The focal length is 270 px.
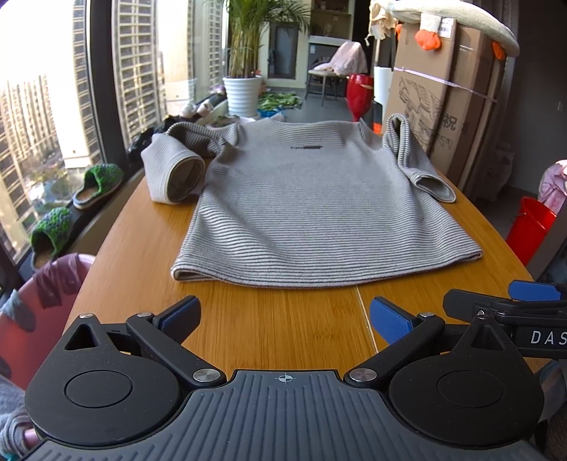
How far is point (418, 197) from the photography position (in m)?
0.345

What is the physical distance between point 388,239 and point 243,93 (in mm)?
2030

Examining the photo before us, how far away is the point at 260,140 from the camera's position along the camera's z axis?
0.466 m

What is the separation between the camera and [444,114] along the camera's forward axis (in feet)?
1.985

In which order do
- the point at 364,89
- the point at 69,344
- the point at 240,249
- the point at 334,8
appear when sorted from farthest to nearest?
1. the point at 334,8
2. the point at 364,89
3. the point at 240,249
4. the point at 69,344

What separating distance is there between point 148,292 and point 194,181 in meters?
0.171

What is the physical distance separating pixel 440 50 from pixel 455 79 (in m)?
0.090

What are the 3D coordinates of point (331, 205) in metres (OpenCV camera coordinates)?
(0.057, -0.035, 0.319)

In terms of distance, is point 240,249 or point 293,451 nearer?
point 293,451

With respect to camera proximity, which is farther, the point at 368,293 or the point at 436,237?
the point at 436,237

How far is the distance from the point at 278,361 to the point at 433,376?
141 mm

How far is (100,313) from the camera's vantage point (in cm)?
18.8

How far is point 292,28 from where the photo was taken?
3.042 meters

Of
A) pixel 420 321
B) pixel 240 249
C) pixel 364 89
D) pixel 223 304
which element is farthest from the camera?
pixel 364 89

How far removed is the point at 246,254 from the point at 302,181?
160mm

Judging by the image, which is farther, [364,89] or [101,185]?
[364,89]

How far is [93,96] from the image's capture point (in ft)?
2.361

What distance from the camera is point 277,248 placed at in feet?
0.839

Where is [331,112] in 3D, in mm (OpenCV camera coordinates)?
(513, -1329, 2657)

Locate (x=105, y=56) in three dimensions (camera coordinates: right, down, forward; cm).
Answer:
(-67.6, -67.2, 65.4)

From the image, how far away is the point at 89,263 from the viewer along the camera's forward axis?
514mm

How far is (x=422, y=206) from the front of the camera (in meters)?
0.332

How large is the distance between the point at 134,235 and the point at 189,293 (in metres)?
0.114
